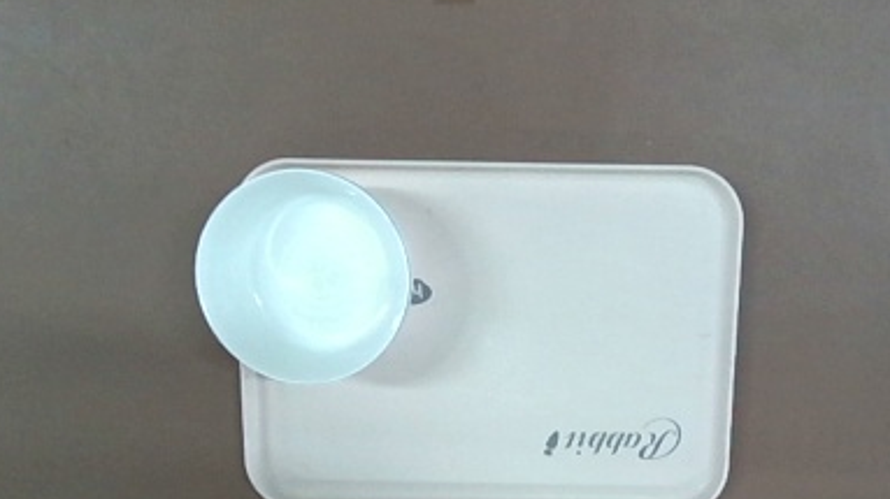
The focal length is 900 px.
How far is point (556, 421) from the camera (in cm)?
57.2
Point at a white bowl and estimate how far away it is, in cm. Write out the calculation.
Position in the image: (300, 256)
Endpoints: (225, 199), (380, 353)
Apparent span = √((380 - 225)² + (353 - 199)²) = 218 px
Physical span ≈ 11.9 cm
Depth = focal length · physical span / apparent span = 900 · 11.9 / 218 = 49.1 cm
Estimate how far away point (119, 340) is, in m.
0.564
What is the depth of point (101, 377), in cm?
56.9
